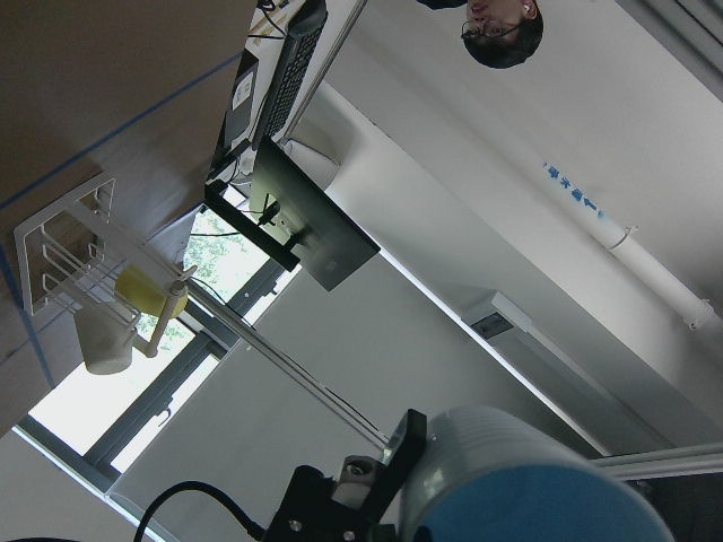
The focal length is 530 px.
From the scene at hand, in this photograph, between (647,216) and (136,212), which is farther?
(647,216)

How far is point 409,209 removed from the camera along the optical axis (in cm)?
262.0

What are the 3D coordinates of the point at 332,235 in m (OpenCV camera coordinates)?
(-0.062, -0.081, 1.106)

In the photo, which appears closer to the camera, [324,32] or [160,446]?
[324,32]

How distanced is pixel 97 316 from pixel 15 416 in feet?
1.91

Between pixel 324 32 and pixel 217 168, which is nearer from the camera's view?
pixel 217 168

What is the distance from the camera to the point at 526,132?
267.0 centimetres

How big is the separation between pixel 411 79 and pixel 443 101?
0.18 m

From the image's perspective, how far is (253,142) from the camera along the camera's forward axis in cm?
148.5

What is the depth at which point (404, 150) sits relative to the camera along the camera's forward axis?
7.804 ft

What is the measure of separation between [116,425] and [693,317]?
279.4 centimetres

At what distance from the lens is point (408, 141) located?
240.0cm

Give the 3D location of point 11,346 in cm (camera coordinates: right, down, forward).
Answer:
(-53.4, 11.0, 79.7)

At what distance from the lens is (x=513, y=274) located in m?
2.54

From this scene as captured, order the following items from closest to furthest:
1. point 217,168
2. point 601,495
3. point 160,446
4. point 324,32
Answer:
point 601,495 < point 217,168 < point 324,32 < point 160,446

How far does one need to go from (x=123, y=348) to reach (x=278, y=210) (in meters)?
0.60

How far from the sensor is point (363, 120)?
7.814ft

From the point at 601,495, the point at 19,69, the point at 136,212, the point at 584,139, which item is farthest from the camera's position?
the point at 584,139

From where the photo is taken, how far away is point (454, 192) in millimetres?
2398

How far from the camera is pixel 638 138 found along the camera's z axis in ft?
8.18

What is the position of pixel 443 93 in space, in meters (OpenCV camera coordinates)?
(0.383, -0.853, 2.476)

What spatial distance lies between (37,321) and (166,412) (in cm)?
188.2

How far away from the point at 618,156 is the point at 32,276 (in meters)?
2.63
